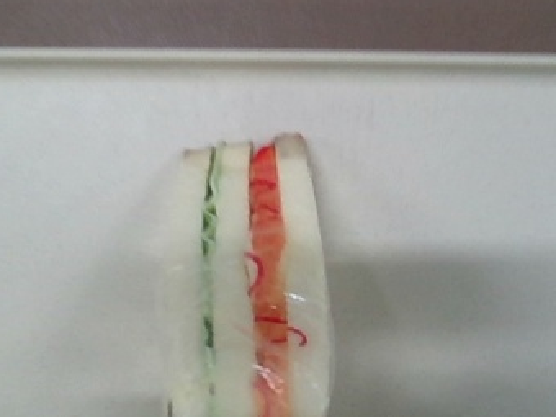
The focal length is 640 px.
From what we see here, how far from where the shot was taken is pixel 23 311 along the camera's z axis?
0.819 feet

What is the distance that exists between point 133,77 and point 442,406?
17.9cm

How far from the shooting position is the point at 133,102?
24.5cm

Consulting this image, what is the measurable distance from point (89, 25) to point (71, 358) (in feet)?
0.429

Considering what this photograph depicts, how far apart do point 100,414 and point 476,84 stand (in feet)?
0.652

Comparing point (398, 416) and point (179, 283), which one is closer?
point (179, 283)

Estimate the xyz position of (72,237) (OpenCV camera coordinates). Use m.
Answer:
(-0.081, 0.012, 0.248)

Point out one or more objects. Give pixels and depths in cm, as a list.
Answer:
- wedge [244,332]: 19.2 cm

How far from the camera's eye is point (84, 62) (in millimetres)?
244

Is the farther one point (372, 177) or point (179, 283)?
point (372, 177)

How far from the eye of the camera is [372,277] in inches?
9.90

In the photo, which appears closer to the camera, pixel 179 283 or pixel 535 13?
pixel 179 283

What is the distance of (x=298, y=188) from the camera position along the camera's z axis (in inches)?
8.90

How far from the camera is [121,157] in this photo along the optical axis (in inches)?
9.70

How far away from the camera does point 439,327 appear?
0.253 m

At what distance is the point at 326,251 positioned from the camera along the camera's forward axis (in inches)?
9.83

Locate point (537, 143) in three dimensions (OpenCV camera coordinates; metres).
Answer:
(0.101, -0.025, 0.249)

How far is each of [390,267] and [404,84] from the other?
71 millimetres
